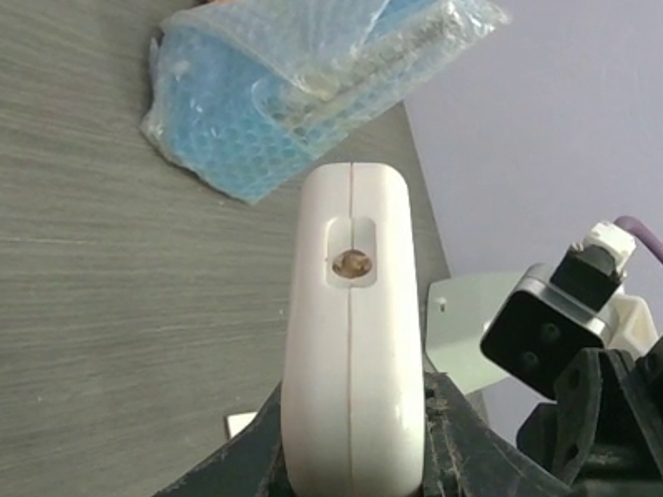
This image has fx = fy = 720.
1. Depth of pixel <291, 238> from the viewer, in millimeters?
587 millimeters.
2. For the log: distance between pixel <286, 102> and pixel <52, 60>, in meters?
0.136 meters.
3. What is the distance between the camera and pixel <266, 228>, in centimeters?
56.3 centimeters.
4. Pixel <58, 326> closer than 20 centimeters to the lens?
No.
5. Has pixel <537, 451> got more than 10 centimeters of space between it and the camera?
Yes.
